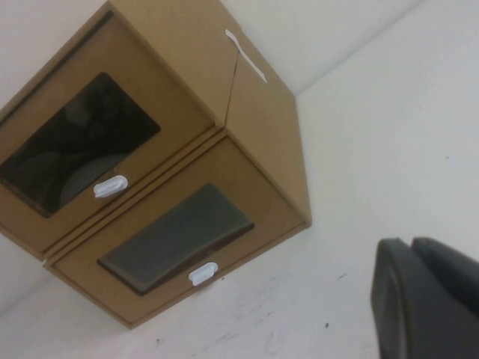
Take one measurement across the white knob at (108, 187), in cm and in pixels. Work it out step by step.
Physical size ≈ 3.6 cm
Opposite edges: (95, 193), (127, 179)
Apparent size = √((127 − 95)² + (193 − 179)²) = 35 px
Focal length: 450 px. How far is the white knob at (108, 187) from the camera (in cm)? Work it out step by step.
Depth = focal length × physical size ÷ apparent size = 450 × 3.6 ÷ 35 = 46.3 cm
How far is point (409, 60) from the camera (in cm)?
57.3
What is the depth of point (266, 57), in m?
0.718
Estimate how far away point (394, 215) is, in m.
0.398
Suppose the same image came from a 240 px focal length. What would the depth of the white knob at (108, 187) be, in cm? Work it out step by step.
Depth = focal length × physical size ÷ apparent size = 240 × 3.6 ÷ 35 = 24.7 cm
